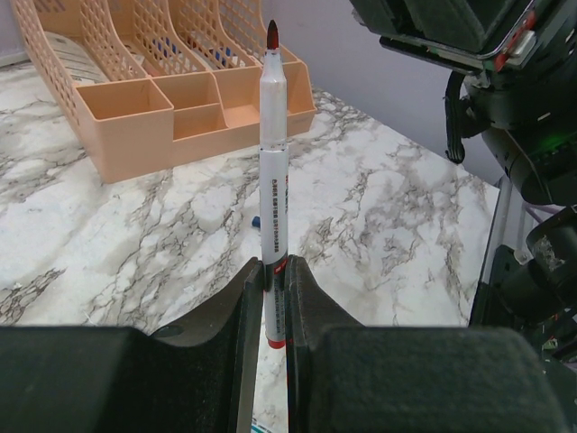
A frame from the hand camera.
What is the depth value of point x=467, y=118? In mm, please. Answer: 229 millimetres
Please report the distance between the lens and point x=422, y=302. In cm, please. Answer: 41.8 centimetres
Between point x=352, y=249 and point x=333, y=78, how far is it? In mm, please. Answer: 416 millimetres
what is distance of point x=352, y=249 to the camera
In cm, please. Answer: 44.4 centimetres
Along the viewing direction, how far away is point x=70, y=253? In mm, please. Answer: 343 millimetres
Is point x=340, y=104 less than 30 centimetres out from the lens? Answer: No
